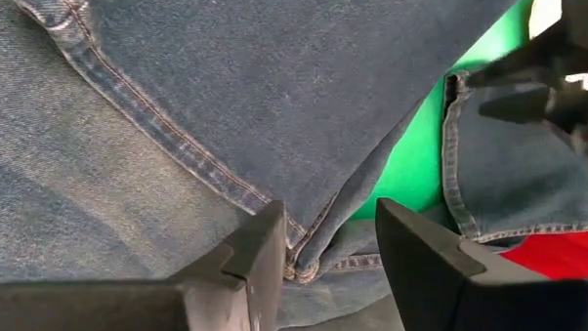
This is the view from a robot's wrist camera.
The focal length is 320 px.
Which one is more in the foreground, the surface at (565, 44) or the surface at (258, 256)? The surface at (258, 256)
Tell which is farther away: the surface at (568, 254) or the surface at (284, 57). The surface at (568, 254)
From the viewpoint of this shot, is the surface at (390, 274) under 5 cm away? Nope
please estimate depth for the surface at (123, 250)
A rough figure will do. 22 cm
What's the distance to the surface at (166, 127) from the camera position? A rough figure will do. 20 cm
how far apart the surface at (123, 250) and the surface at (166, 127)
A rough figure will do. 9 cm
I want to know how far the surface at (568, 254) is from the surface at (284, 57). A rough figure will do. 38 cm
